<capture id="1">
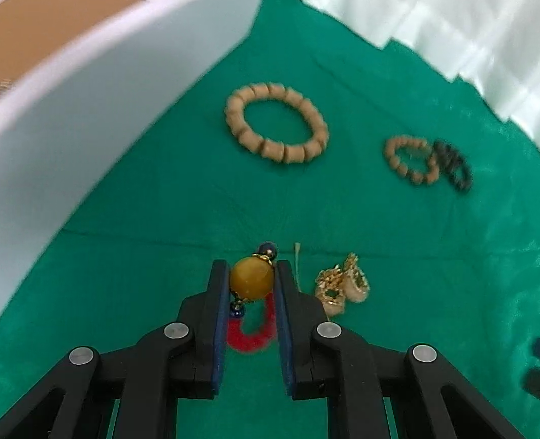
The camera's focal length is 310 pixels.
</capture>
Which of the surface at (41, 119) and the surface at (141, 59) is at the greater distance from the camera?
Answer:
The surface at (141, 59)
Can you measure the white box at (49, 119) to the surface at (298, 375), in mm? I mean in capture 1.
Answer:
130 mm
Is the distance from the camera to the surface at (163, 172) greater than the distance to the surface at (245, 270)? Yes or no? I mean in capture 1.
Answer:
Yes
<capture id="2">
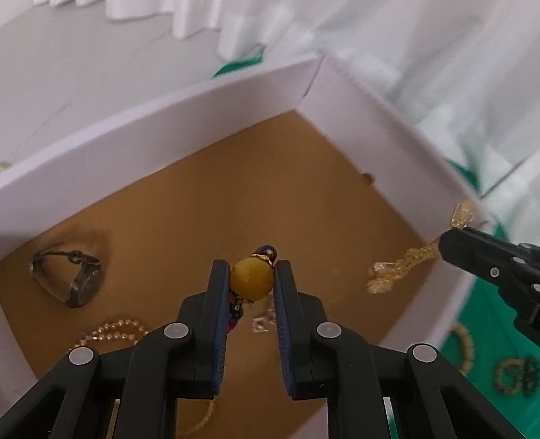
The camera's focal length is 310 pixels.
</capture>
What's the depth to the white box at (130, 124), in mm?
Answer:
235 mm
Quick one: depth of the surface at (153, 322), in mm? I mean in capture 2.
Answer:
254 mm
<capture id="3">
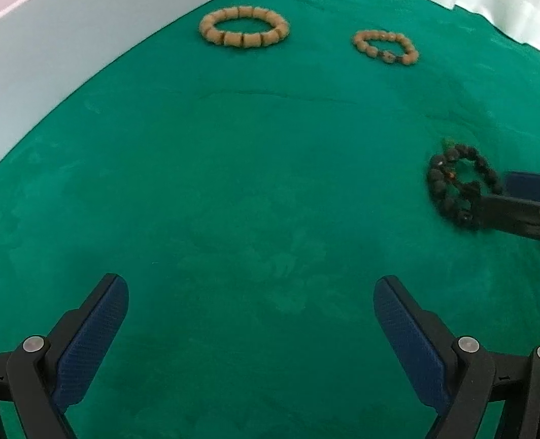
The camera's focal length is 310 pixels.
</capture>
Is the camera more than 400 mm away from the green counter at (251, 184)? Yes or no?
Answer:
No
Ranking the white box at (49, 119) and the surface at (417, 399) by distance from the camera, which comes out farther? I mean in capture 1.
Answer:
The white box at (49, 119)
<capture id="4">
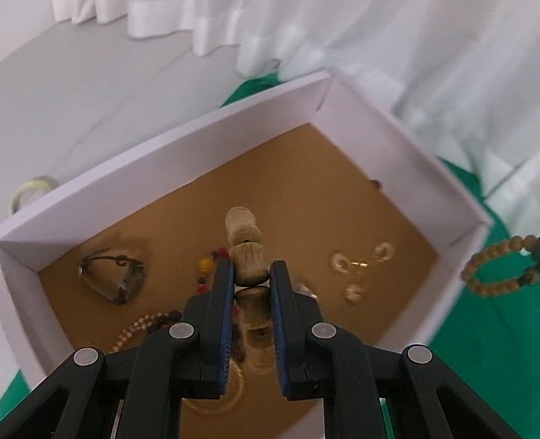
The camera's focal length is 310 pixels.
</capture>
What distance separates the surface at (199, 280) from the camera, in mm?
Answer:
327 mm
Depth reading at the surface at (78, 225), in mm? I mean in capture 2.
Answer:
270 mm
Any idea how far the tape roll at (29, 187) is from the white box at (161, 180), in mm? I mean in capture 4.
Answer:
205 mm
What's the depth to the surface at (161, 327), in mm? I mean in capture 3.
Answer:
136 mm
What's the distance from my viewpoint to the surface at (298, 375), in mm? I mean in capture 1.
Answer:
73 mm
